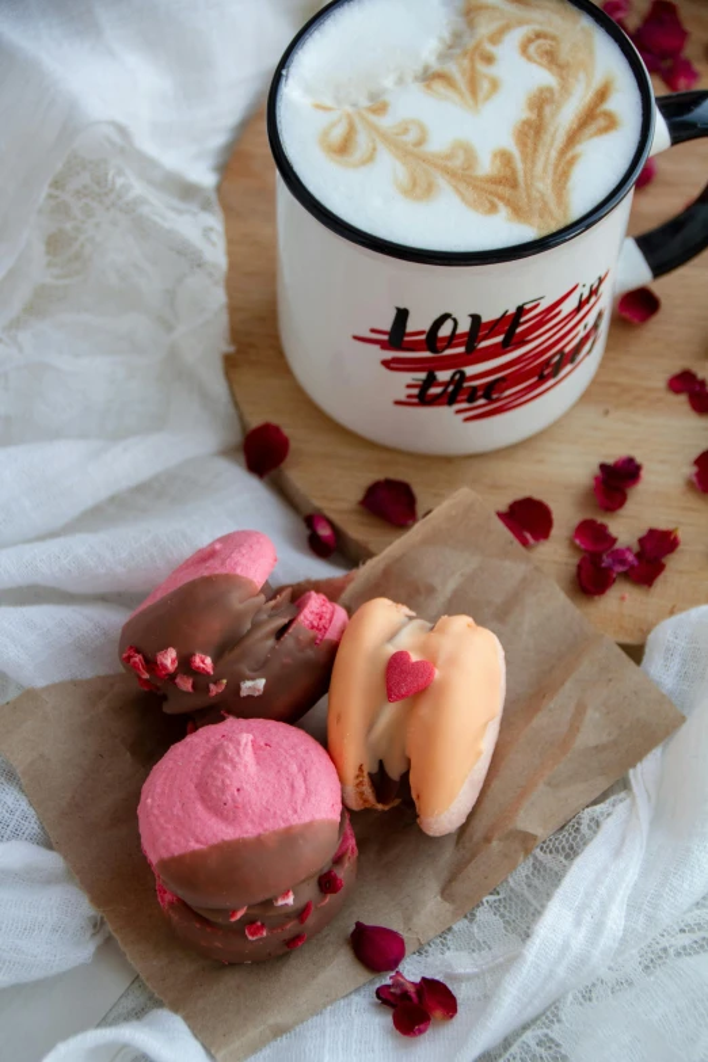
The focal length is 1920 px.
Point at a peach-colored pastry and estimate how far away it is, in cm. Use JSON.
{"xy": [414, 712], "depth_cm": 42.9}
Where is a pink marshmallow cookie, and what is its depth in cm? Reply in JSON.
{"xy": [236, 787], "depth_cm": 41.2}
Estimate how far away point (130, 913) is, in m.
0.435
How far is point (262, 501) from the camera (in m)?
0.508
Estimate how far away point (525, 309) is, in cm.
45.8
